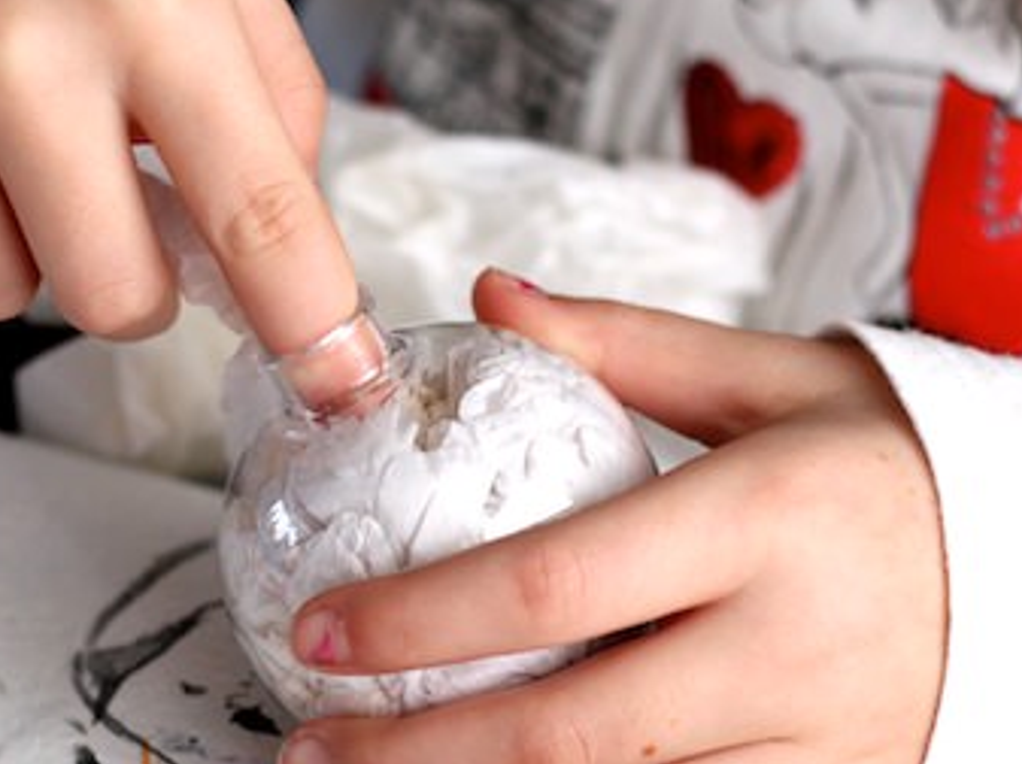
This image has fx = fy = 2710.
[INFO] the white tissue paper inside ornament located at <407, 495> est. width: 6 cm
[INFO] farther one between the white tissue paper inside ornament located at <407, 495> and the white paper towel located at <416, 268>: the white paper towel
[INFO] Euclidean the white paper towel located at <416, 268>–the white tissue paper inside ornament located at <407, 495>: 12 cm
